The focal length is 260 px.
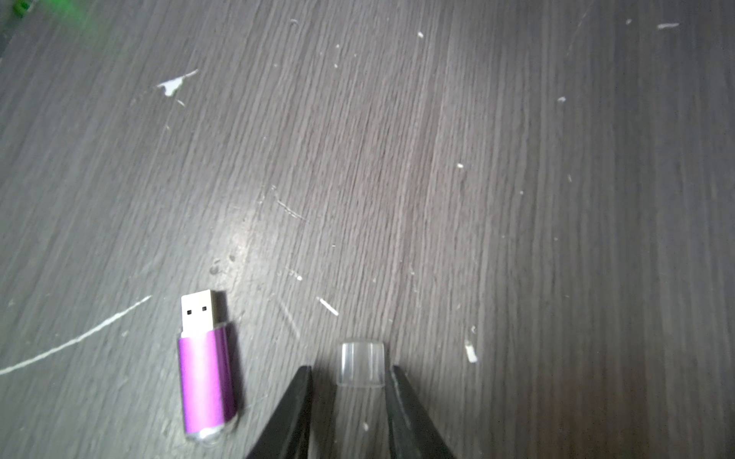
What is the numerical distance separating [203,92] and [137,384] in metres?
0.125

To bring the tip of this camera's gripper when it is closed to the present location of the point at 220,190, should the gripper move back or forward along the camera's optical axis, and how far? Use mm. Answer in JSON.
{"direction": "forward", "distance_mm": 22}

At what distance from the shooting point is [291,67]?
0.425 ft

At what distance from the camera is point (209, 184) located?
11.8 centimetres

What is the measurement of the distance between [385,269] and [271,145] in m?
0.075

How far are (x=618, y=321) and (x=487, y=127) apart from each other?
0.291 ft

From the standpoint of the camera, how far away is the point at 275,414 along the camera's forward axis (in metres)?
0.071

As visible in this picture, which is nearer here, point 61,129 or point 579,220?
point 579,220

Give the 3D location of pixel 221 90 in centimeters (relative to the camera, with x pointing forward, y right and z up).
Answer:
(12.9, -6.6, 6.6)

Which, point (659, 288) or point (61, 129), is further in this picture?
point (61, 129)

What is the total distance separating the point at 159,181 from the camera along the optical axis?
12.0 cm

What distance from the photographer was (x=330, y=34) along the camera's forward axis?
0.436ft

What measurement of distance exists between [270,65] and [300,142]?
0.045m

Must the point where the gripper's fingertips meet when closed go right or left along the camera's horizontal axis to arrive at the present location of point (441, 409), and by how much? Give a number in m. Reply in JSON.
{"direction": "right", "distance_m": 0.031}

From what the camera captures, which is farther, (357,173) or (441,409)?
(357,173)

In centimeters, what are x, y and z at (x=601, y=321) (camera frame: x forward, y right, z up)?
(9.9, 9.5, -3.2)

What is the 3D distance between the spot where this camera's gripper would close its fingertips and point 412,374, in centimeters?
2.1

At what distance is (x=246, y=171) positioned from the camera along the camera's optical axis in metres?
0.119

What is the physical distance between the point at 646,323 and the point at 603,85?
3.91 inches

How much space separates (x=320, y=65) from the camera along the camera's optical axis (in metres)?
0.129

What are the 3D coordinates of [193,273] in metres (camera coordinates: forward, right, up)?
(0.110, -0.068, -0.017)

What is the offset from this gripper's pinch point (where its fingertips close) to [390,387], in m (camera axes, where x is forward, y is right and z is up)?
(-0.011, 0.011, 0.003)

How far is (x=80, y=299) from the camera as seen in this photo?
0.110 metres

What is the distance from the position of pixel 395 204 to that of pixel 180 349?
99mm

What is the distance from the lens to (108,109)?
130mm
